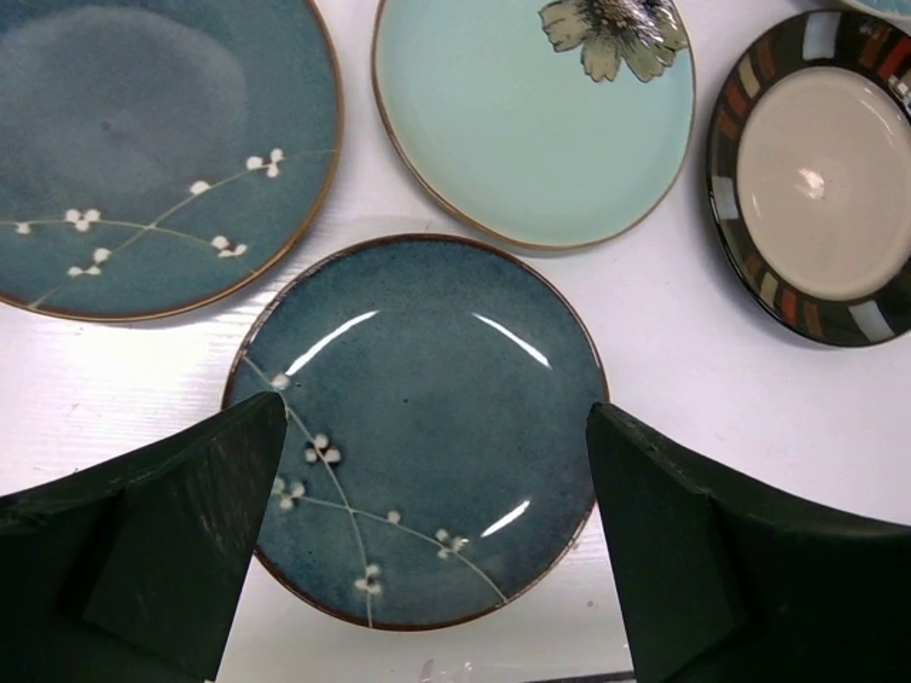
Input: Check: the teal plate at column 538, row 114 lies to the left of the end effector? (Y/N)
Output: N
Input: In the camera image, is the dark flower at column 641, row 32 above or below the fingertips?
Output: In the camera image, the dark flower at column 641, row 32 is above the fingertips.
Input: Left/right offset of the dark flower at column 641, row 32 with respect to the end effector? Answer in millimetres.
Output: My estimate is 118 mm to the right.
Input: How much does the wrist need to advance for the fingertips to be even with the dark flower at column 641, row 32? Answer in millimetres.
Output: I'd say 284 mm.
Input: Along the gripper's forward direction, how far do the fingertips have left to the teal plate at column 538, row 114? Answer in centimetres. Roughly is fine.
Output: About 23 cm along the axis.
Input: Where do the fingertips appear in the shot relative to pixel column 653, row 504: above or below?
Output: The fingertips appear above pixel column 653, row 504 in the shot.
